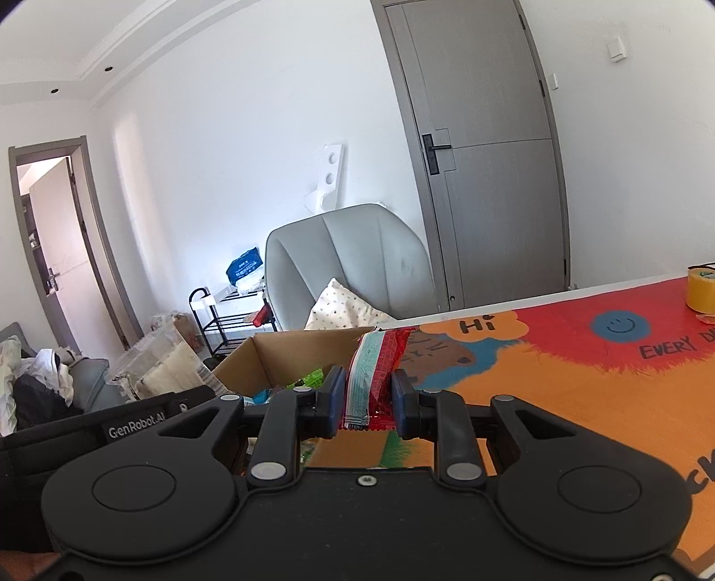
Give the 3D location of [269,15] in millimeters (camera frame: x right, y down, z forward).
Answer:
(-604, -1723, 1456)

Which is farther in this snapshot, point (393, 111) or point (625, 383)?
point (393, 111)

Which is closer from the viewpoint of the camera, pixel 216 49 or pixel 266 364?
pixel 266 364

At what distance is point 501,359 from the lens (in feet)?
1.249

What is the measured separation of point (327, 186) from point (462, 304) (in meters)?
1.057

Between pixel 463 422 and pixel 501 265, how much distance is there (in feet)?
6.398

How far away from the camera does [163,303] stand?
7.805ft

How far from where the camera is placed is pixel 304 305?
869 mm

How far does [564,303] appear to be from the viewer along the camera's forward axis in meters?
0.460

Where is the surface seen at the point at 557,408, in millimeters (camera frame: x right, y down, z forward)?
(188, 113, 279)

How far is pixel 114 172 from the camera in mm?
1974

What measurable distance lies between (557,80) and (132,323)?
10.964 ft

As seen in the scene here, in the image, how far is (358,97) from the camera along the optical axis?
5.321ft

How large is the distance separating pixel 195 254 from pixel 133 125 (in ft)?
3.874

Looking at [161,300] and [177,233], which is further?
[161,300]

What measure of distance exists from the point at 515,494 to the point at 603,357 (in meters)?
0.374

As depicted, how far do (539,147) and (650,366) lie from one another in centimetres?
170.4

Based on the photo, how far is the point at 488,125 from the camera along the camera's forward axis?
1571mm

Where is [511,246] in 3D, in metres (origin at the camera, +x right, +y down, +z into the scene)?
(0.836, -0.284, 1.808)

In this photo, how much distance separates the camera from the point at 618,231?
43.79 inches

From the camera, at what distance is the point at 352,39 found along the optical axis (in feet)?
4.876

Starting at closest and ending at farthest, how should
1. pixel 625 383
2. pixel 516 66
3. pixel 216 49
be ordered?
pixel 625 383
pixel 516 66
pixel 216 49

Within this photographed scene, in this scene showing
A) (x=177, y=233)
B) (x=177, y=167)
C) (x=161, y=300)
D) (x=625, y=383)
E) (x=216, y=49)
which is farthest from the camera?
(x=161, y=300)
